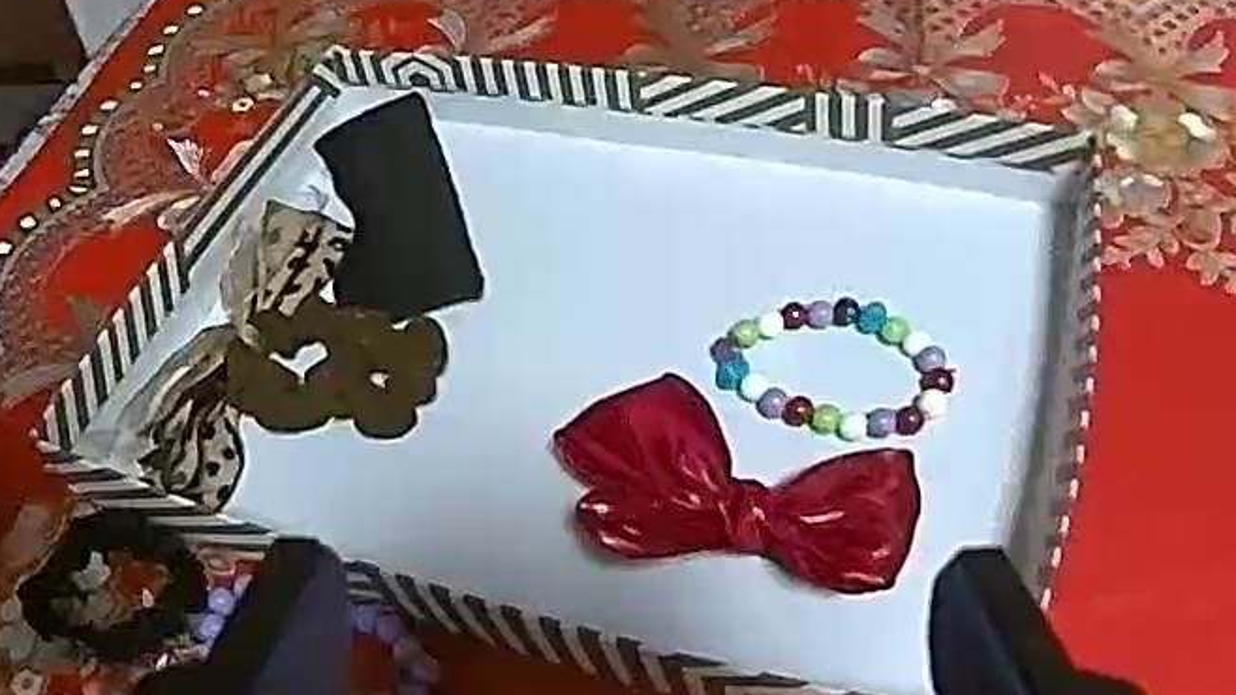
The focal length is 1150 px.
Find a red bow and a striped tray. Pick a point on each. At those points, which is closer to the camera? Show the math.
Red bow: at (654, 461), depth ≈ 34.1 cm
Striped tray: at (643, 207), depth ≈ 44.9 cm
Depths: 34.1 < 44.9
Answer: red bow
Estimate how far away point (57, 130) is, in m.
0.563
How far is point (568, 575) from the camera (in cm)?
34.2
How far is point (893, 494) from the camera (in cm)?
33.3
